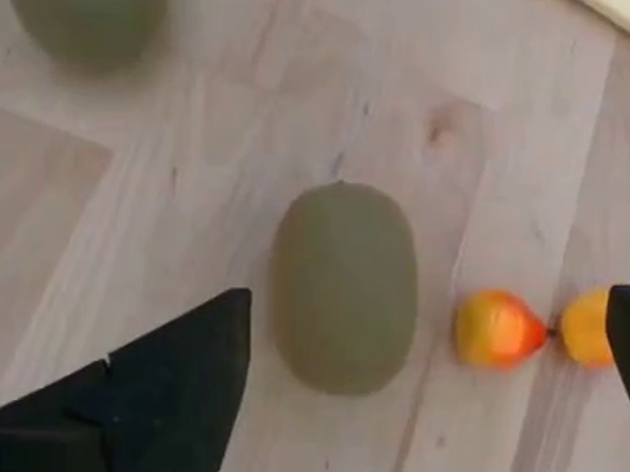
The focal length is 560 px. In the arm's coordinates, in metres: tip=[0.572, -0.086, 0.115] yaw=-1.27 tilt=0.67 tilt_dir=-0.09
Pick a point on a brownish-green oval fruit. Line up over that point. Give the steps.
Brownish-green oval fruit: pixel (343, 248)
Going straight down, the gripper lands at: (346, 325)
Offset right in the picture ≈ -0.003 m
Offset up in the picture ≈ 0.023 m
Picture right, in the arm's axes = (cos(yaw), sin(yaw)) = (cos(-1.27), sin(-1.27)) = (0.296, -0.955)
Picture up, in the arm's axes = (-sin(yaw), cos(yaw)) = (0.955, 0.296)
Move = offset right × picture right + offset up × picture up = -0.003 × (0.296, -0.955) + 0.023 × (0.955, 0.296) = (0.021, 0.010) m
Goal = tip + move = (0.572, -0.086) + (0.021, 0.010) = (0.593, -0.076) m
Length of the move = √(0.021² + 0.010²) = 0.023 m
Already lined up (within 0.02 m)? 0.023 ≥ 0.02, so no
